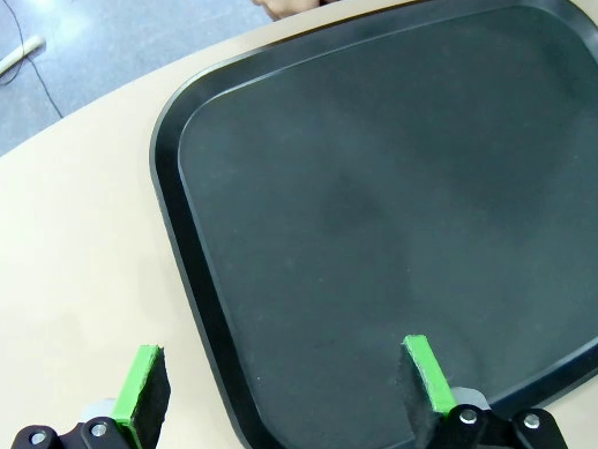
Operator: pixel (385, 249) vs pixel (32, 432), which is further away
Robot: pixel (385, 249)
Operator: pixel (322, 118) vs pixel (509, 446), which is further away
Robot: pixel (322, 118)
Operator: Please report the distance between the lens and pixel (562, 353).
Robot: 0.210 m
